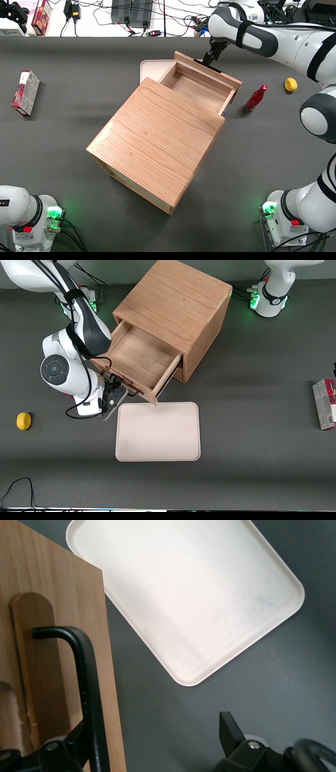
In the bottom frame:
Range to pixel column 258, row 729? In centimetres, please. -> That's 38.0 cm.
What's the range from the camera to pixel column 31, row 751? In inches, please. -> Pixel column 31, row 751 sits about 4.7 in away.
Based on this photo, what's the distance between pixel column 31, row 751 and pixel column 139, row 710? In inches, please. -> Estimated: 11.9 in.
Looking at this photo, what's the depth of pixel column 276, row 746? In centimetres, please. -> About 37.9 cm.
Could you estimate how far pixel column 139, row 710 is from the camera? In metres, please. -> 0.414 m from the camera.
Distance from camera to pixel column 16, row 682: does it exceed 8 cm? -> Yes.
